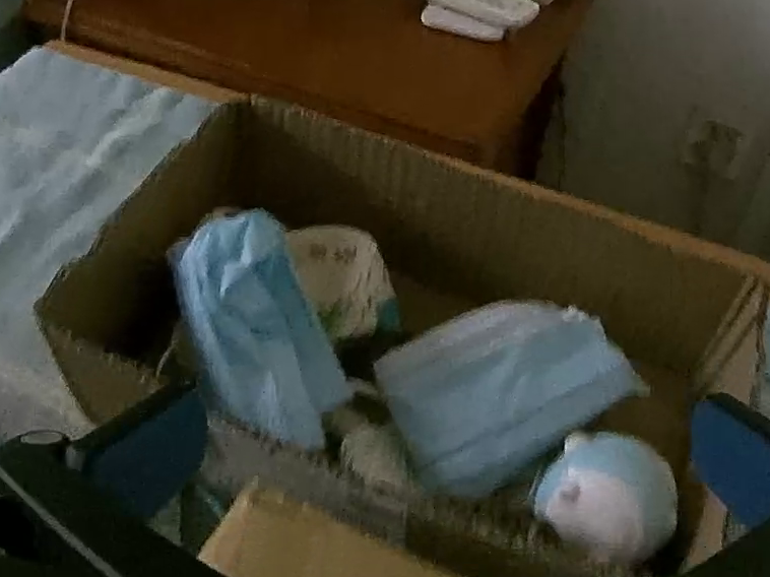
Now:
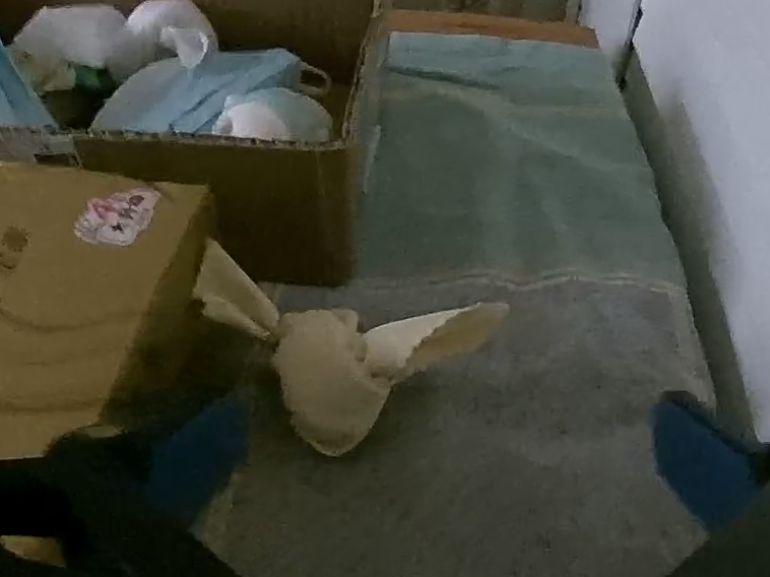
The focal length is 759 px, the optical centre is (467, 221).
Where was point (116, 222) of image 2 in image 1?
out of view
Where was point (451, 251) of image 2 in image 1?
out of view
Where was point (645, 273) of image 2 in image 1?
out of view
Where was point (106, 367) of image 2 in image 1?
out of view
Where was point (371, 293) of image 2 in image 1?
out of view
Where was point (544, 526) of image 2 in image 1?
out of view
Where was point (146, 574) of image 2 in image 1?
on the gripper
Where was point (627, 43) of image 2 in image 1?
out of view
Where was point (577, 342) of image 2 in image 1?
out of view
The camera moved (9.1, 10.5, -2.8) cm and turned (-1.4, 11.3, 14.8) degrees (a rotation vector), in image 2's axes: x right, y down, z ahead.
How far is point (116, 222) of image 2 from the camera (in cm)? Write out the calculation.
Match in image 1: out of view, so can't triangulate
Depth ≈ 19.2 cm
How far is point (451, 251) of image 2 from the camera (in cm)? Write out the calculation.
Match in image 1: out of view, so can't triangulate
Depth ≈ 27.7 cm
